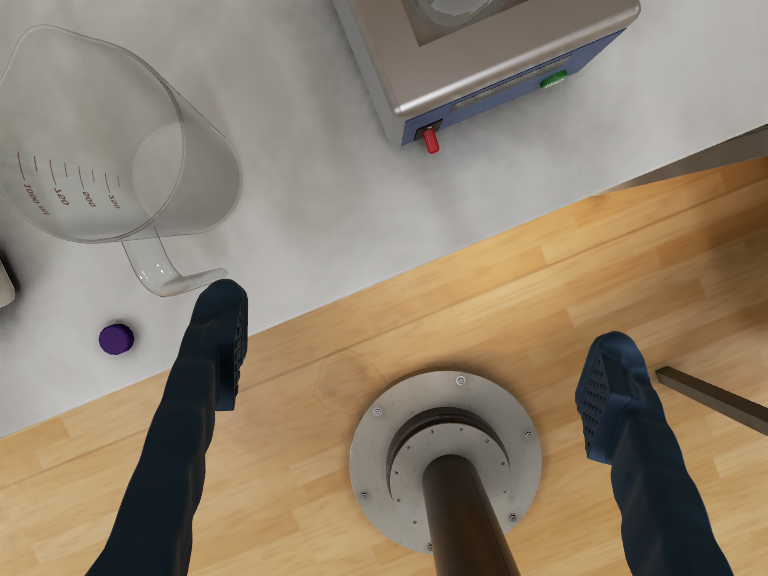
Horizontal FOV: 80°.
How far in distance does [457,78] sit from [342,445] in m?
1.20

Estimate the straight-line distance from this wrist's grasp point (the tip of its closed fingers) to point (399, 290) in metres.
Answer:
1.12

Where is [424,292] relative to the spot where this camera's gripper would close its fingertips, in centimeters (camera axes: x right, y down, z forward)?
(10.2, -0.8, 111.8)

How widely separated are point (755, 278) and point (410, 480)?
110.8cm

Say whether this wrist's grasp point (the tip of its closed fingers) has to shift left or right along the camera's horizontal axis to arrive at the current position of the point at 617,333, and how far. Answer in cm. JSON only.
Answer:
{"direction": "right", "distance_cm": 7.0}

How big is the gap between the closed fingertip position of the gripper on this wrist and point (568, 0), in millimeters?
267

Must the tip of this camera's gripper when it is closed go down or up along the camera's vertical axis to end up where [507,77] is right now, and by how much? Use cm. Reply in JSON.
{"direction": "up", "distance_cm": 16.6}

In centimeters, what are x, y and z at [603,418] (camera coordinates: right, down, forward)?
(6.6, 3.9, 13.8)

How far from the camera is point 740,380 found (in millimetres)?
1318

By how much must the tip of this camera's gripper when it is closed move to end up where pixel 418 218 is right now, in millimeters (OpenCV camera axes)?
(20, -84, 248)

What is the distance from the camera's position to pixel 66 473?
1.34 m

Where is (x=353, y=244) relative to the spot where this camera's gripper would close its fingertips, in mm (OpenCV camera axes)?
(-40, -60, 250)

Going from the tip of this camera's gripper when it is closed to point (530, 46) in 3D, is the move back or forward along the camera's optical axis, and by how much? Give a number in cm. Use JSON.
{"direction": "forward", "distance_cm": 12.9}

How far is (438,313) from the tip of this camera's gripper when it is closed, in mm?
1134

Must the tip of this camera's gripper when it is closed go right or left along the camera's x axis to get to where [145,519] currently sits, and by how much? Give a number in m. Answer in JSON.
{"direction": "left", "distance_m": 0.053}

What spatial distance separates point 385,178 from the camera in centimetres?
42.0

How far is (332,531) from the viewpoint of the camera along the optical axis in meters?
1.36

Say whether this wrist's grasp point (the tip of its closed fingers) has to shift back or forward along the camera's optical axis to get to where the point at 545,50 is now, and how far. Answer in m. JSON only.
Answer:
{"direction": "forward", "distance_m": 0.130}

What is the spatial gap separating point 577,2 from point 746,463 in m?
1.56

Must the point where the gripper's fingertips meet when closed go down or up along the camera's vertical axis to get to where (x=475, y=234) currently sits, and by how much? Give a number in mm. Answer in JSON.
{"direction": "up", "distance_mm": 70}
